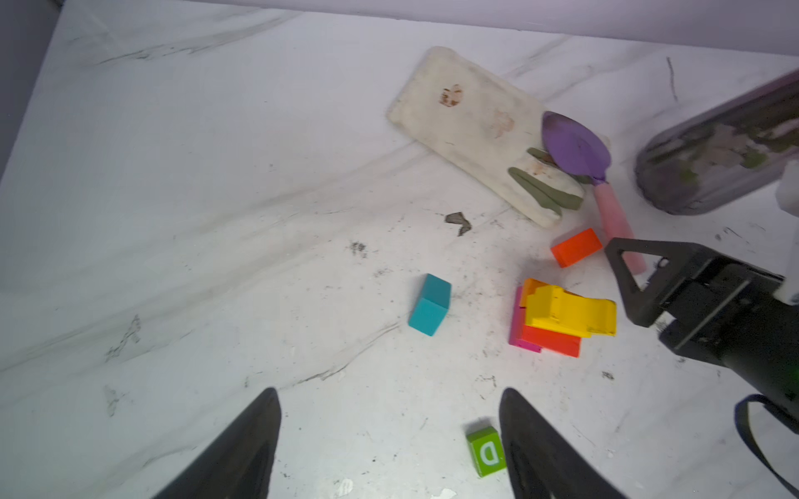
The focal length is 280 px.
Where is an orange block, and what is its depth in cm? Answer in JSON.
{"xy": [584, 245], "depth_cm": 32.4}
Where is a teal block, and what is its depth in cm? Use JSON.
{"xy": [431, 307], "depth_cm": 28.6}
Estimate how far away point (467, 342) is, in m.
0.304
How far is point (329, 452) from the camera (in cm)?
27.5
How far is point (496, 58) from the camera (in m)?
0.386
